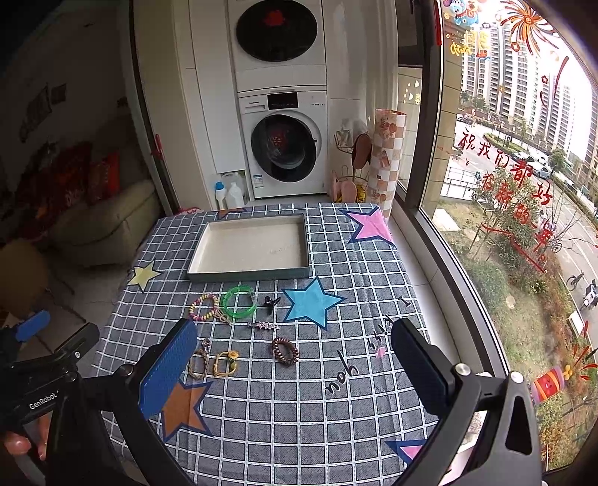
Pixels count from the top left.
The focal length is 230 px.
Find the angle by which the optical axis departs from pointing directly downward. around 48°
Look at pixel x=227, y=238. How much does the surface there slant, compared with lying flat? around 1°
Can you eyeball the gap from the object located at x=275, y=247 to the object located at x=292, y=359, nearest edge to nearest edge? around 14.7 cm
